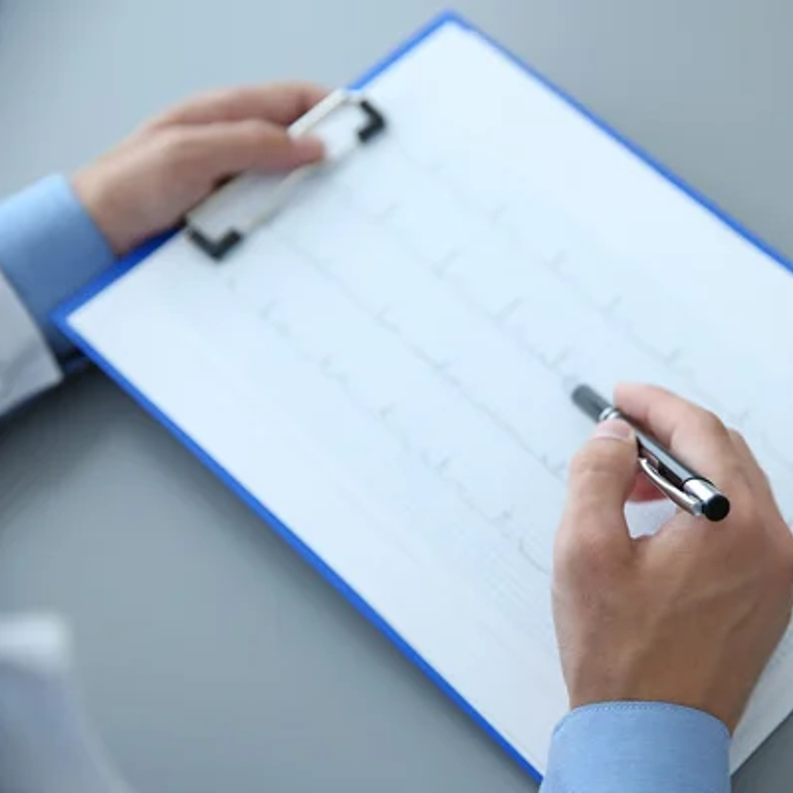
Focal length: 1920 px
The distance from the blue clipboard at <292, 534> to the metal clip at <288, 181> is 165 mm.
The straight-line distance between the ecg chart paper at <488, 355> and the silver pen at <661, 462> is 108 mm.
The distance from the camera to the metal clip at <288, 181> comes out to 841 mm.
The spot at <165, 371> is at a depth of 801 mm.
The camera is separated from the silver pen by 735 mm.
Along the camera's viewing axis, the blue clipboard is 774 mm out.
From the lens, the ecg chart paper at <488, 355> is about 806 mm away.
